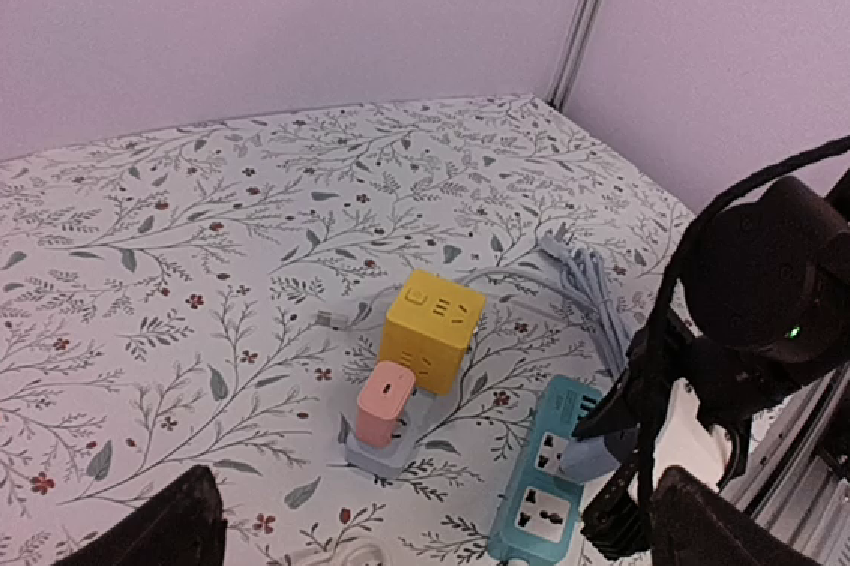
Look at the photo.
left/right shift for the pink plug: Left: 3cm.
fingertip plane to the pink plug: 18cm.
the yellow cube forward offset from the gripper tips along the tool axis: 24cm.
